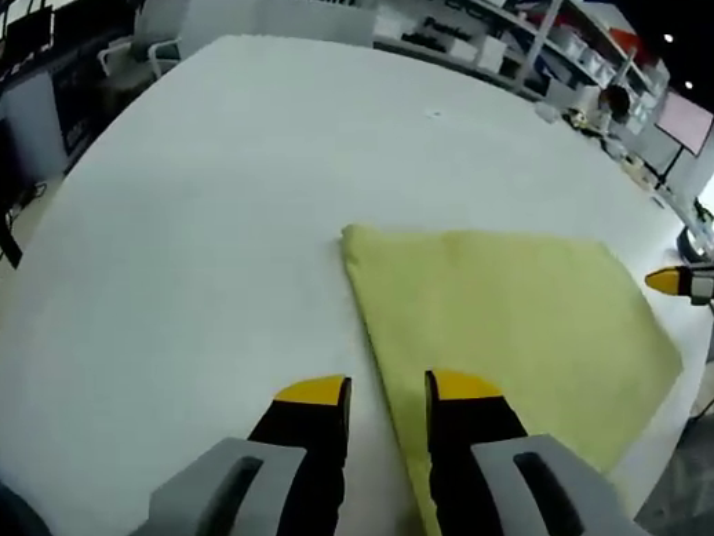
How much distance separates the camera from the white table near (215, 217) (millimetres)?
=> 191 mm
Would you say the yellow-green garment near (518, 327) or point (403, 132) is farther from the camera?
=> Point (403, 132)
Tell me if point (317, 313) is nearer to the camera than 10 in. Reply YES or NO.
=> YES
